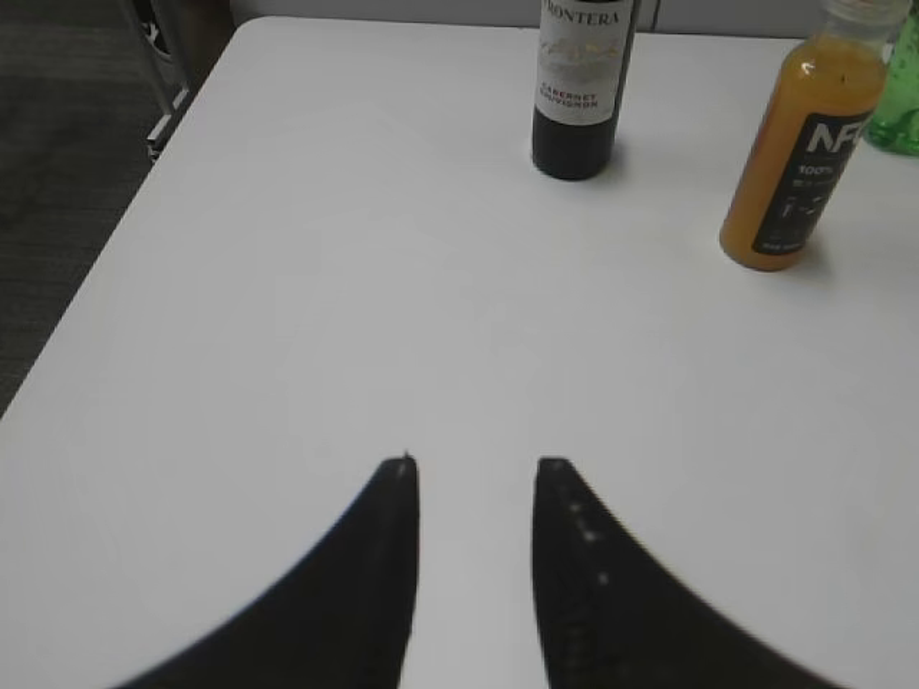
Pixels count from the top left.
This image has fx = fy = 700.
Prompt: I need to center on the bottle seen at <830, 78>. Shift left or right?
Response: right

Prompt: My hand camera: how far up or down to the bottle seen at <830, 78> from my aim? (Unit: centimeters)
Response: up 6.3

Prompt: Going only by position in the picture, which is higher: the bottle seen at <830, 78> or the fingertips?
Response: the bottle seen at <830, 78>

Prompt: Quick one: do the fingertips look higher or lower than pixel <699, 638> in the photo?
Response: higher

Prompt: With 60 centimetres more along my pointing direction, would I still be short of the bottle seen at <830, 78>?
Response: no

